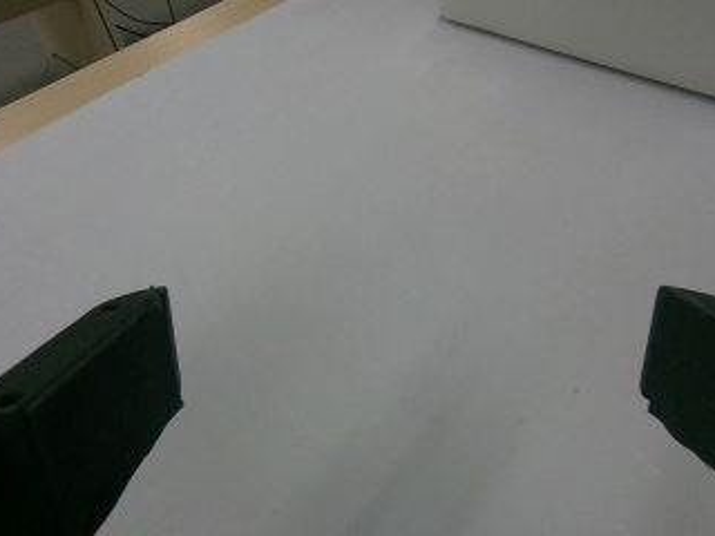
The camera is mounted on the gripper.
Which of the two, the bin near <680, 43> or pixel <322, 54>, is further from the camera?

pixel <322, 54>

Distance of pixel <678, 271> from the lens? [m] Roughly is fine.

0.22

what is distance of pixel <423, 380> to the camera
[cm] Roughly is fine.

19

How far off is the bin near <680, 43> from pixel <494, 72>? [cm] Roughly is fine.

11

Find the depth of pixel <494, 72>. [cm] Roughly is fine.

34

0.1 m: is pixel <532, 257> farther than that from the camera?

Yes

